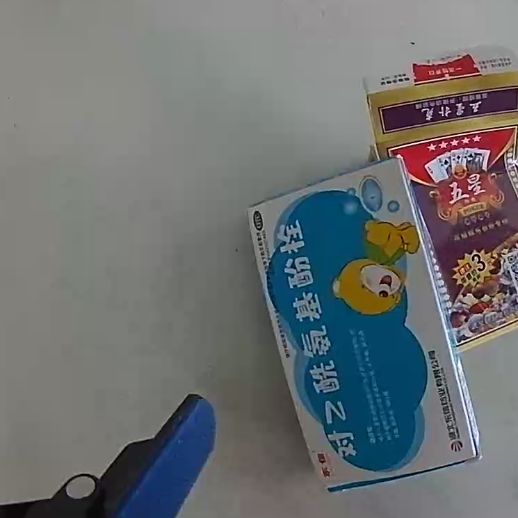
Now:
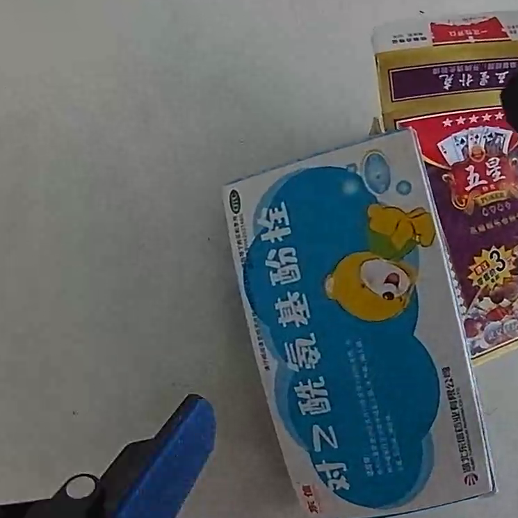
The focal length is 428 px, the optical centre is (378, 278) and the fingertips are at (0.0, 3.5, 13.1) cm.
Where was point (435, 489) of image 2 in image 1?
[427, 454]
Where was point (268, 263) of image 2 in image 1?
[286, 270]
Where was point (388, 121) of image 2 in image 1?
[381, 149]
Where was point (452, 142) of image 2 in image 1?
[437, 163]
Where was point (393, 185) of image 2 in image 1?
[384, 205]
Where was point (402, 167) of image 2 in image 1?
[391, 190]
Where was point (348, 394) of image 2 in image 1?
[353, 375]
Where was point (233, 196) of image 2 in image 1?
[256, 216]
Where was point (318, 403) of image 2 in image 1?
[329, 383]
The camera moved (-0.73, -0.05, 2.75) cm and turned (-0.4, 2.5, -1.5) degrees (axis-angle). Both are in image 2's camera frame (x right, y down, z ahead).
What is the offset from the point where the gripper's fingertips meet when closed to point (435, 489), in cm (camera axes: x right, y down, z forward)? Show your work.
Match in image 1: (427, 454)
Lens distortion: too large to triangulate
Depth ~ 11.2 cm
Right of the camera ~ 1.6 cm
Down from the camera ~ 6.1 cm
From the fingertips = (right, down, depth) - fingertips = (1.6, 6.1, 11.2) - (0.0, 3.5, 13.1) = (1.6, 2.6, -1.9) cm
Would closing now pinch that exact spot? no
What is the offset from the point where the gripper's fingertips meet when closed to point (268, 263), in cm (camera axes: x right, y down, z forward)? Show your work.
Match in image 1: (286, 270)
Lens distortion: small
Corrected for the turn = (286, 270) rotated by (0.4, -2.5, 1.5) degrees = (267, 264)
Disparity in x = 267 - 268 = -1 px, too small to triangulate
Depth ~ 11.9 cm
Right of the camera = (x - centre x) * depth / focal length = (268 - 378) * 11.9 / 428 = -3.1 cm
Down from the camera = (y - centre y) * depth / focal length = (263 - 278) * 11.9 / 428 = -0.4 cm
From the fingertips = (right, down, depth) - fingertips = (-3.1, -0.4, 11.9) - (0.0, 3.5, 13.1) = (-3.1, -3.9, -1.2) cm
Would closing now pinch that exact spot? no
